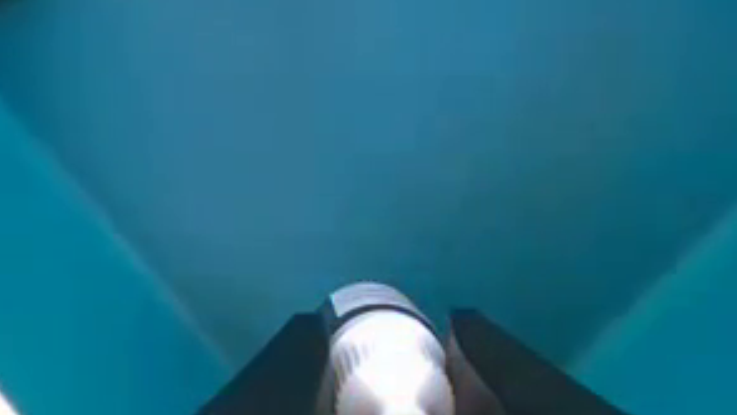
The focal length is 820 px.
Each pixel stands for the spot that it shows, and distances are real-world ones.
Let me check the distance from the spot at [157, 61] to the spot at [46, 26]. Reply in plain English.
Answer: It's about 0.024 m.
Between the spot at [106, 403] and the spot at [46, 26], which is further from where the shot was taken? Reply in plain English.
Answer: The spot at [46, 26] is further.
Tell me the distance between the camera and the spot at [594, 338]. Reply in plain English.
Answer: 0.156 m, roughly.
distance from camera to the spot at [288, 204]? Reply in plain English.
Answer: That's 0.158 m.
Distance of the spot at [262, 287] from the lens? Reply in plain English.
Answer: Roughly 0.157 m.
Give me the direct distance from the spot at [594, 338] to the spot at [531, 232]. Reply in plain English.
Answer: Straight line: 0.023 m.
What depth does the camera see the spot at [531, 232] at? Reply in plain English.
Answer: Approximately 0.157 m.
